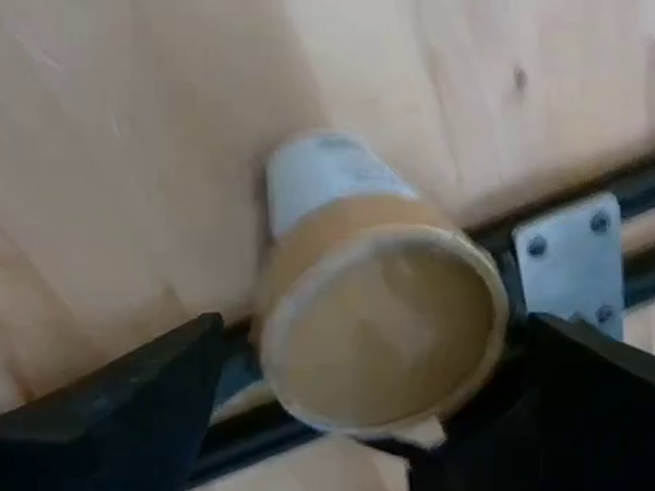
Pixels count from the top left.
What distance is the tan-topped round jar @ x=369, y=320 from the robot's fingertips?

0.6 centimetres

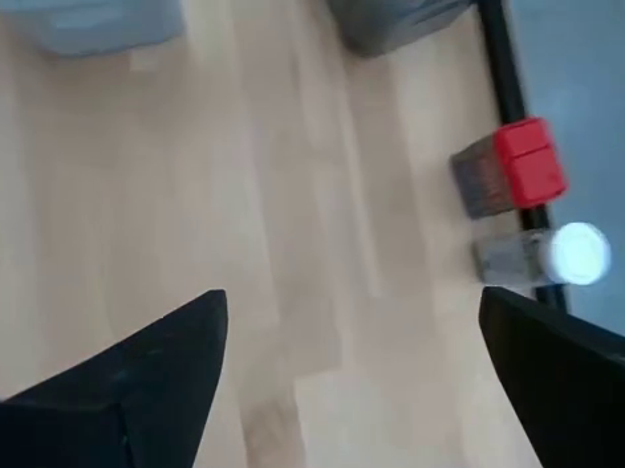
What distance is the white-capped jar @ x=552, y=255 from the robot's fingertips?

25.2 centimetres

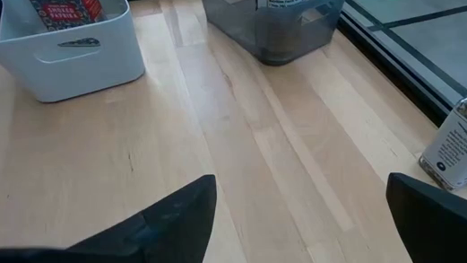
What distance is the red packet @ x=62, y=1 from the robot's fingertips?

42.4 centimetres

